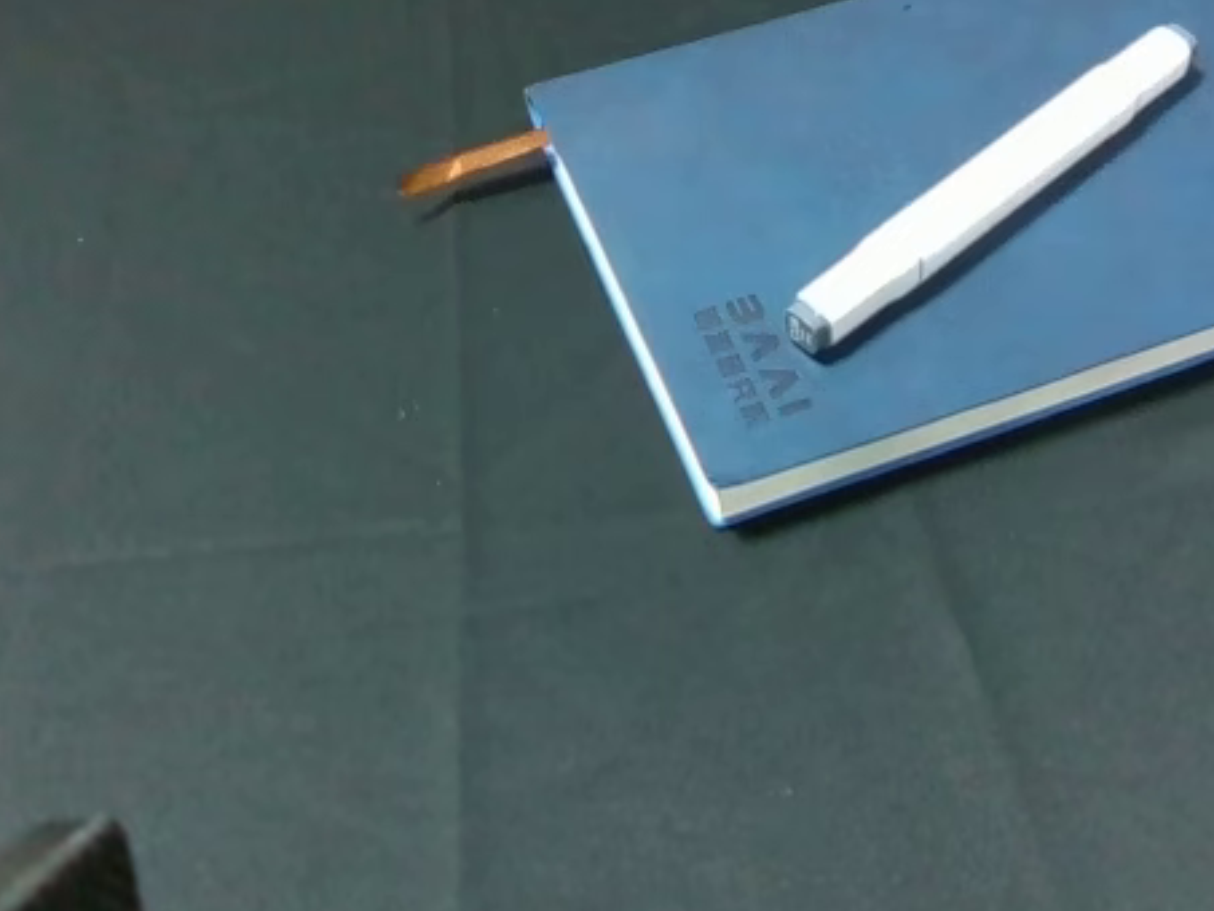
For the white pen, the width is 1.8cm.
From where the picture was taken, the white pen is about 43.2cm away.
